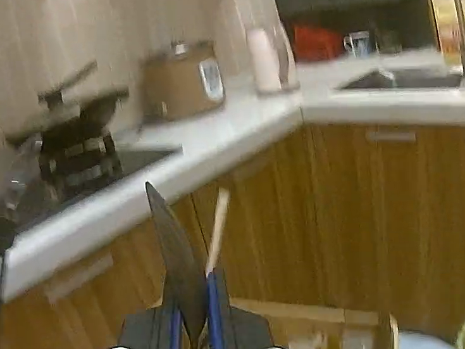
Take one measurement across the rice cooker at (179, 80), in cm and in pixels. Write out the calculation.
Real size ≈ 28.6 cm
Edge pixels: (138, 88), (220, 73)
Size in pixels = √((220 − 138)² + (88 − 73)²) = 83 px
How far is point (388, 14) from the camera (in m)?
1.285
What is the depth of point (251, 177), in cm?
96.1
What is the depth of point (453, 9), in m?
0.990
